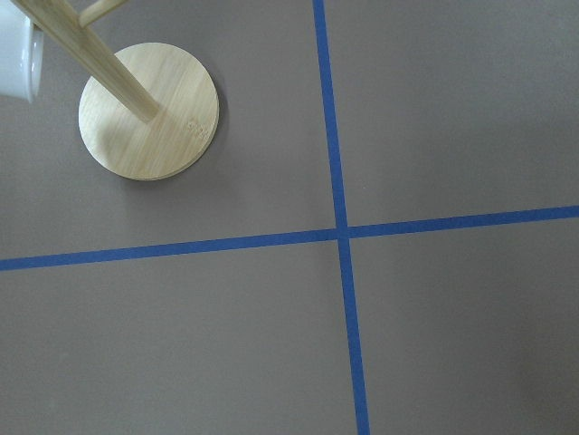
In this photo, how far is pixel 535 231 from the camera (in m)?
0.358

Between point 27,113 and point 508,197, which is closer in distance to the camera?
point 508,197

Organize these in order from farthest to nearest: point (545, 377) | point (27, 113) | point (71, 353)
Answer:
point (27, 113) > point (71, 353) > point (545, 377)

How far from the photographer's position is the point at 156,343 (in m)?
0.364

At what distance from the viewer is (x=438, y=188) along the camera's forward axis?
1.204 ft

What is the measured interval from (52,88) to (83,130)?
0.064 metres

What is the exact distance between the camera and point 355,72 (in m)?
0.384

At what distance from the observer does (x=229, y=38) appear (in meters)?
0.394

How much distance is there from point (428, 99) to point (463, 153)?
2.28 inches

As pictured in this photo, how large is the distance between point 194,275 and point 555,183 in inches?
12.72

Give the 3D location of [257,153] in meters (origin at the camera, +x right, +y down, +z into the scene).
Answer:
(-0.029, -0.060, 0.379)

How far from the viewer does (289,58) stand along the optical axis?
1.275 feet

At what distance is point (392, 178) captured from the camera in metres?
0.370

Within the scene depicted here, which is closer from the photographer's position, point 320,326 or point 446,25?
point 320,326

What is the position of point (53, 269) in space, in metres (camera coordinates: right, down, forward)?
(-0.211, 0.044, 0.376)

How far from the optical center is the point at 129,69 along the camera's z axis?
382mm

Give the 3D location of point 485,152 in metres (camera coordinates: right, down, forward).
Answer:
(0.171, -0.059, 0.369)

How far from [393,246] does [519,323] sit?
0.120m

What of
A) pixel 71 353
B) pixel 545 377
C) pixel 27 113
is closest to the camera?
pixel 545 377

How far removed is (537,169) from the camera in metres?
0.364

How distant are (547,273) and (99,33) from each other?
0.460 metres

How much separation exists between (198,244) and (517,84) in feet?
1.042
